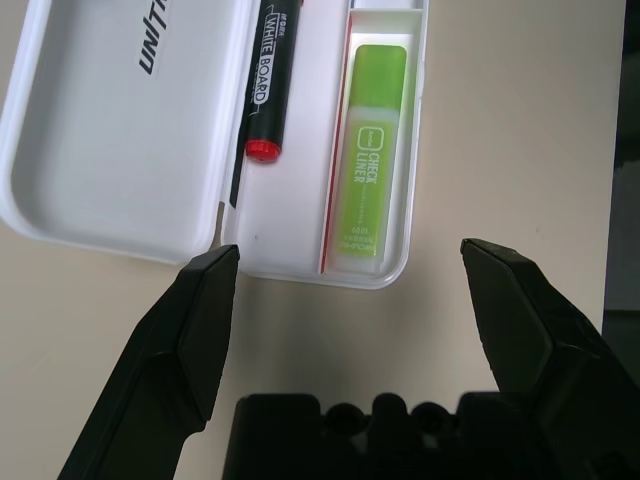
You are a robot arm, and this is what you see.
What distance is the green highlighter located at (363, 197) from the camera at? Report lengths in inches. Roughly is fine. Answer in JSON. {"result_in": 7}
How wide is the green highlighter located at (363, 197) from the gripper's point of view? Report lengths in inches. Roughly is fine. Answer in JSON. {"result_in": 1}
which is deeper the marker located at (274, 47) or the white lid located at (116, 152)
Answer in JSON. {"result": "marker"}
